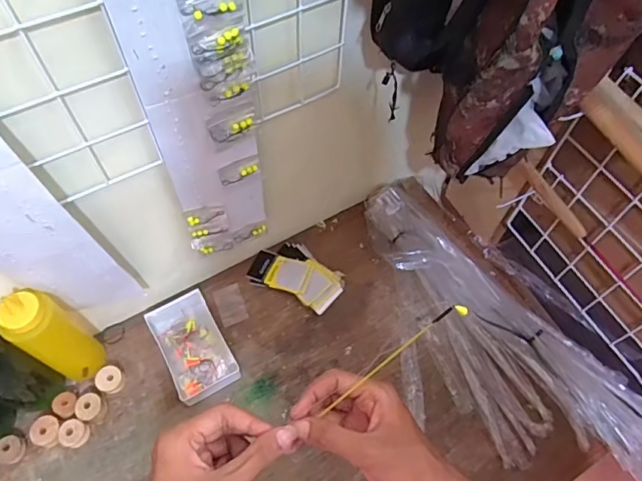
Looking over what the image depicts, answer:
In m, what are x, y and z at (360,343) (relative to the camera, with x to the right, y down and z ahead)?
(0.057, 0.150, 0.703)

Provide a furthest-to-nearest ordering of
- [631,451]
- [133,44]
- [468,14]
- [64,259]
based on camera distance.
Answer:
[631,451]
[64,259]
[468,14]
[133,44]

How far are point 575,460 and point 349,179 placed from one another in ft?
1.59

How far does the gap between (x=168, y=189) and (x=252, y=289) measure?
240 mm

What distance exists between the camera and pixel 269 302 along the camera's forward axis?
72.4 cm

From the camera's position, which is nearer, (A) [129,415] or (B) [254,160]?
(B) [254,160]

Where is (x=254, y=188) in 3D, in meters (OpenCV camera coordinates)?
(-0.080, -0.063, 0.586)

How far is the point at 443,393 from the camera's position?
0.66m

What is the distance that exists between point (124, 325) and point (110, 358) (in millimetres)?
50

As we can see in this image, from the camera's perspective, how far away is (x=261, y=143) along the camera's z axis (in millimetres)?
547

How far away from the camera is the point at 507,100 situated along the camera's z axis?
1.524ft

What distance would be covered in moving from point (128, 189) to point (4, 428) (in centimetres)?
36.4

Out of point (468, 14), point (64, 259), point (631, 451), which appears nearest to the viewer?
point (468, 14)

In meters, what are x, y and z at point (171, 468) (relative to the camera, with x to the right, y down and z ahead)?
(-0.103, 0.156, 0.332)

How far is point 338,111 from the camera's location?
1.978 feet

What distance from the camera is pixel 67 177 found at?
1.517 feet

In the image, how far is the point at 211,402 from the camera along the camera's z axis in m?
0.66

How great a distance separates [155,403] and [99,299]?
0.536 ft

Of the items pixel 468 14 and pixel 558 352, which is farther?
pixel 558 352

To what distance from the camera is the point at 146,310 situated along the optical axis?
0.71m

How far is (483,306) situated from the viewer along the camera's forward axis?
691mm

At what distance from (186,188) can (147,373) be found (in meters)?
0.29

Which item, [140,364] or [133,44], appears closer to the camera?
[133,44]
